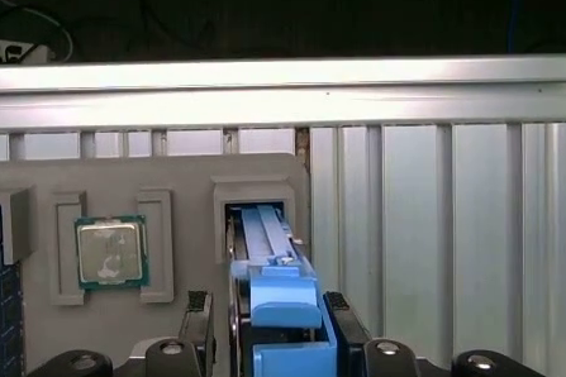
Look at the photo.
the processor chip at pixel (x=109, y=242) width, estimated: 0.034 m.
